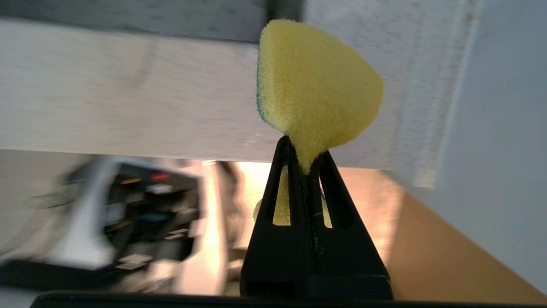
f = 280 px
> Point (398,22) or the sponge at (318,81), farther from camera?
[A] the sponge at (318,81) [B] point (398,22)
[B] point (398,22)
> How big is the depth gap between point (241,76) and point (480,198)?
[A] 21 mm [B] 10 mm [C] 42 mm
[C] 42 mm
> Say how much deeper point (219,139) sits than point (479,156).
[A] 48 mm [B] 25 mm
[A] 48 mm
